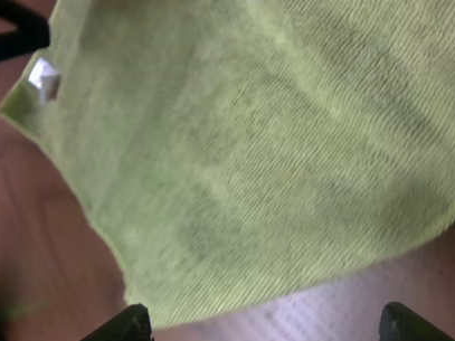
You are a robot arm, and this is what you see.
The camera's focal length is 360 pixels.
How much space is there between your fingertips and the green fabric at pixel (x=275, y=134)?
0.106 m
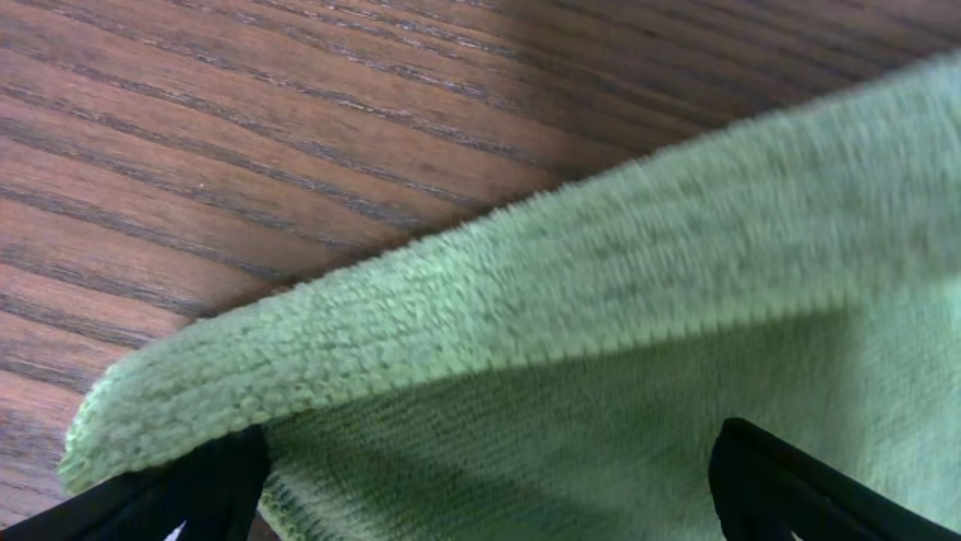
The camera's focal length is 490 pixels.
How much space is there between your fingertips and the green fabric at pixel (x=496, y=382)?
0.013 m
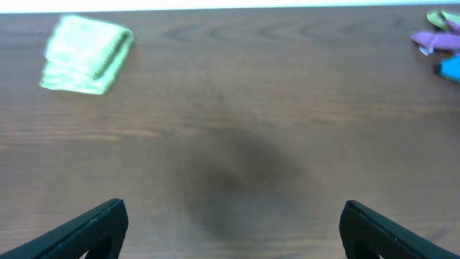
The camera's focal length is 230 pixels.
How much space is there between your fingertips and the green fabric at pixel (x=90, y=42)?
0.437 m
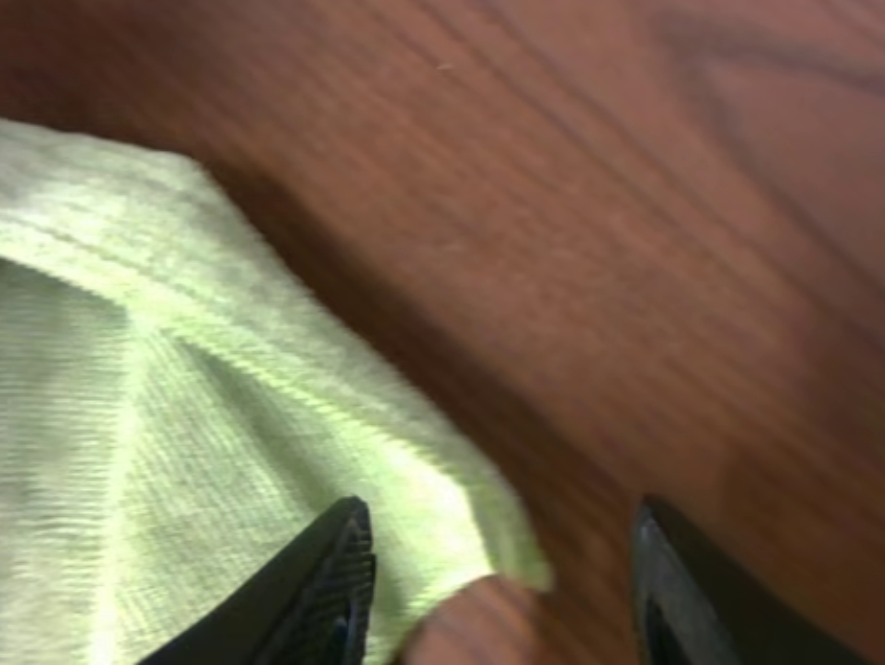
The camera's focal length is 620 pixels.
How much space is there between your fingertips and the green fabric at pixel (x=142, y=409)?
0.100 m
